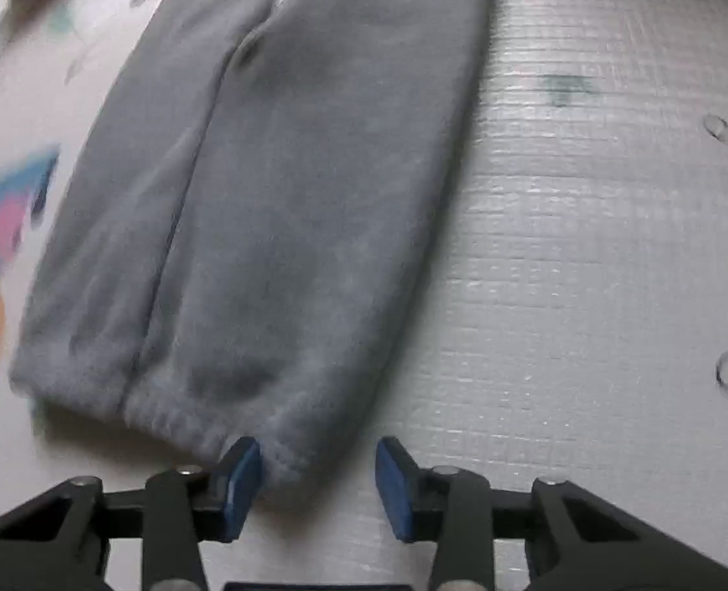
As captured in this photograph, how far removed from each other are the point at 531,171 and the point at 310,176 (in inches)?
3.56

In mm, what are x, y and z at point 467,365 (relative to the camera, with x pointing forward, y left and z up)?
(164, -36, -24)

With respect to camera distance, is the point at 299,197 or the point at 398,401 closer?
the point at 398,401

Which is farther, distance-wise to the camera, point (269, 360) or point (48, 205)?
point (48, 205)

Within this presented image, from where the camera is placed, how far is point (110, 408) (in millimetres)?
191

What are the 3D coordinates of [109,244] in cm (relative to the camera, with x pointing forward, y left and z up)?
(22.1, 12.8, 2.8)

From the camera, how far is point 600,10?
0.194 meters

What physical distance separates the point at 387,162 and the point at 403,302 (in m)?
0.060

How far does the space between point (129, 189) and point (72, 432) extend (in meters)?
0.136

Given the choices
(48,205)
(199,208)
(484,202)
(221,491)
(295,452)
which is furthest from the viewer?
(48,205)

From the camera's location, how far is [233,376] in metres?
0.177

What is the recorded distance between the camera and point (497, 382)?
15.9cm

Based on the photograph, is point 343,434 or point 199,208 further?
point 199,208

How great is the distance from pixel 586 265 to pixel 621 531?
0.107 meters

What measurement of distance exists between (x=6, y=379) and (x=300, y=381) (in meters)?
0.225

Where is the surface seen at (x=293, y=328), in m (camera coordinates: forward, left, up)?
(0.178, 0.026, -0.012)

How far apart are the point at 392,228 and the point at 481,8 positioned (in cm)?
13.7

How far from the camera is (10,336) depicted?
0.847 ft

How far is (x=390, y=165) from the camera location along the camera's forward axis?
0.191 meters

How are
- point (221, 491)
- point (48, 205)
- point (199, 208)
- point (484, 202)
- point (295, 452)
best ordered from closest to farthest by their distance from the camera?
point (221, 491) → point (295, 452) → point (484, 202) → point (199, 208) → point (48, 205)

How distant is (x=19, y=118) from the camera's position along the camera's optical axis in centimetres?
36.3

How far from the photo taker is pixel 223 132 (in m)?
0.217

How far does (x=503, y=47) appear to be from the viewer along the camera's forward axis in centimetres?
20.3
